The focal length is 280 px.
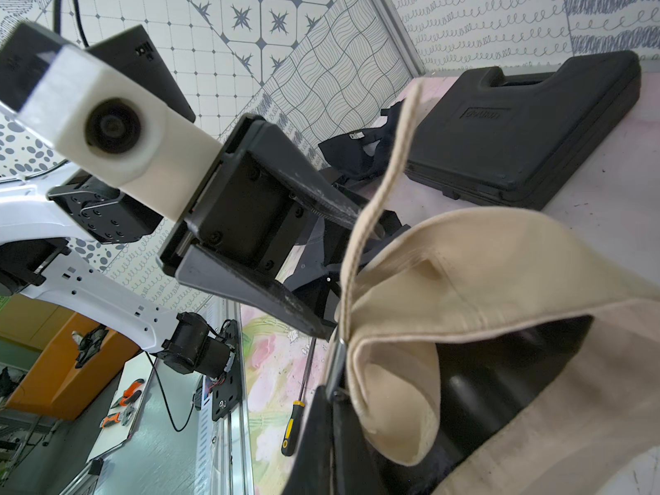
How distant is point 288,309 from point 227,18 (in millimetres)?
691

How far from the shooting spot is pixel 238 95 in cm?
64.7

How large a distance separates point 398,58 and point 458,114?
426 mm

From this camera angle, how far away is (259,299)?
13.1cm

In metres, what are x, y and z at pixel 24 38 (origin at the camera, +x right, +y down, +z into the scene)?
(-0.099, -0.063, 0.087)

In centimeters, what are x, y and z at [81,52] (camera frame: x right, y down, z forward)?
(-7.9, -5.7, 8.5)

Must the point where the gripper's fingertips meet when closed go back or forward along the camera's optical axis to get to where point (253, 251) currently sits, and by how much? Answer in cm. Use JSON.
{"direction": "forward", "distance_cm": 8.3}

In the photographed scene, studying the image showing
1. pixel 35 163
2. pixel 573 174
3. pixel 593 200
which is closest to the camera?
pixel 593 200

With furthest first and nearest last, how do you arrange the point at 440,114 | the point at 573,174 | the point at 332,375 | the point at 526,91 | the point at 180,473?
the point at 180,473 → the point at 440,114 → the point at 526,91 → the point at 573,174 → the point at 332,375

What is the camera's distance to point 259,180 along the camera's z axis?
0.163 metres

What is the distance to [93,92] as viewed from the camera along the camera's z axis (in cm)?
8.5

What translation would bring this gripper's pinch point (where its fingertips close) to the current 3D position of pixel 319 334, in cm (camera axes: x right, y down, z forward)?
(-0.4, -1.1, 3.2)

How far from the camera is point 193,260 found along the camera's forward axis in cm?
14.3

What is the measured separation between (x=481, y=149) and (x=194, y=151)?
34.2 cm

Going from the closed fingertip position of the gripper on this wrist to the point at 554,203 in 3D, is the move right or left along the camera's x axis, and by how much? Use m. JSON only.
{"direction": "right", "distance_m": 0.261}

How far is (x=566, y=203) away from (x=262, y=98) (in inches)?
24.76

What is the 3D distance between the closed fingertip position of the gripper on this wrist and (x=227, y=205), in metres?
0.106

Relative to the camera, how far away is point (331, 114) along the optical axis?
0.737 meters

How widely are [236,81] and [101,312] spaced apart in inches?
20.40

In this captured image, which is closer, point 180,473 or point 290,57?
point 180,473

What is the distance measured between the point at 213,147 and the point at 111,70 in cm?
7.0

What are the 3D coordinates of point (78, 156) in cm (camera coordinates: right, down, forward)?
(-8.3, -2.8, 9.0)

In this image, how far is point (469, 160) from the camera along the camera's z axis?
0.356 meters

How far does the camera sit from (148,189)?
133 millimetres

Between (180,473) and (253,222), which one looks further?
(180,473)

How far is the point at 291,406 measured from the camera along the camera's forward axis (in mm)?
420

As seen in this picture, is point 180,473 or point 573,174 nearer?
point 573,174
